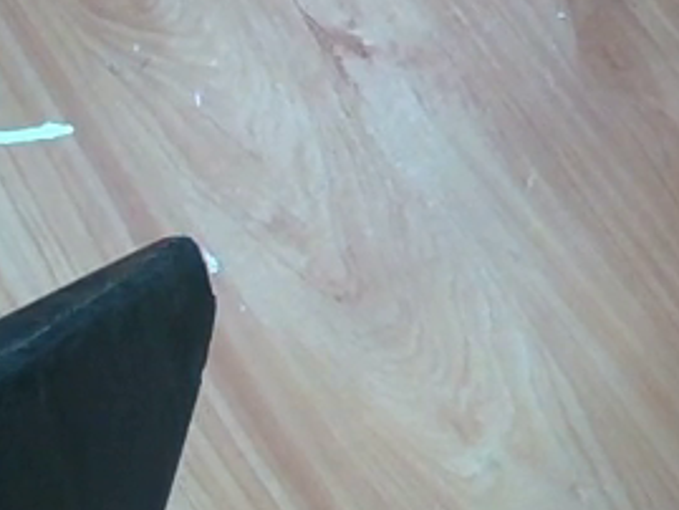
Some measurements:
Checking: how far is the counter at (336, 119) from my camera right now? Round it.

About 12 inches

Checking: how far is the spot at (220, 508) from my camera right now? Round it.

About 13 inches

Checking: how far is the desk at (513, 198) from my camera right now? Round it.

About 11 inches

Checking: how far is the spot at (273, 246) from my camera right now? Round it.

About 12 inches

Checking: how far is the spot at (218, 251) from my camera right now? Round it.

About 13 inches

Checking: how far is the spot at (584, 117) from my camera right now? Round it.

About 11 inches

